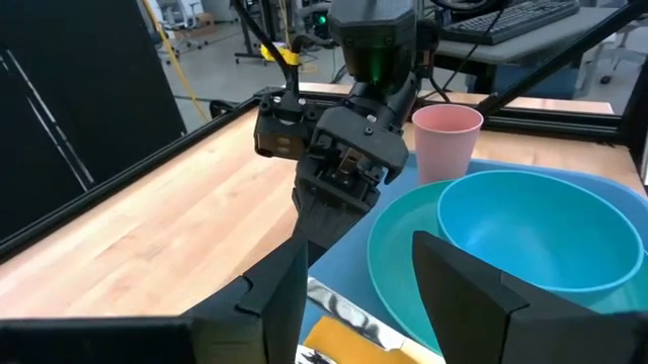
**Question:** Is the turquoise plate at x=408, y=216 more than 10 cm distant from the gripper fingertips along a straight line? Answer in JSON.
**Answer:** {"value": true}

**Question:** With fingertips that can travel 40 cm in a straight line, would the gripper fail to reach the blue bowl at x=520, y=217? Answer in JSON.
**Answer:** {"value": false}

